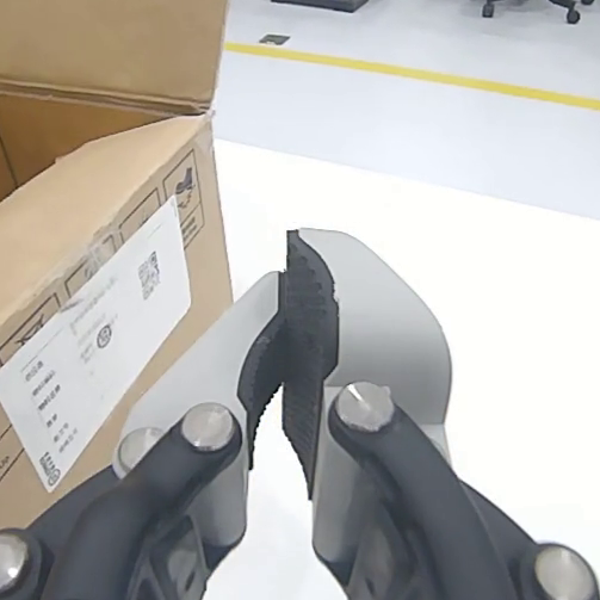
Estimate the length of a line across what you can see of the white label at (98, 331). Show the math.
Actual span ≈ 12.3 cm
Endpoints: (19, 440), (178, 224)
Apparent span = √((178 − 19)² + (440 − 224)²) = 268 px
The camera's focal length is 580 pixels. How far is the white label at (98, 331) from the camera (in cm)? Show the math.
Distance = focal length × actual span / apparent span = 580 × 12.3 / 268 = 26.6 cm
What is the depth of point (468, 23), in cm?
265.4
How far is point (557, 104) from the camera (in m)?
2.03
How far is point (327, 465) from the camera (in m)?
0.09
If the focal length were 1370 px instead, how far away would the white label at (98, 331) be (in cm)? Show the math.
Distance = focal length × actual span / apparent span = 1370 × 12.3 / 268 = 62.9 cm
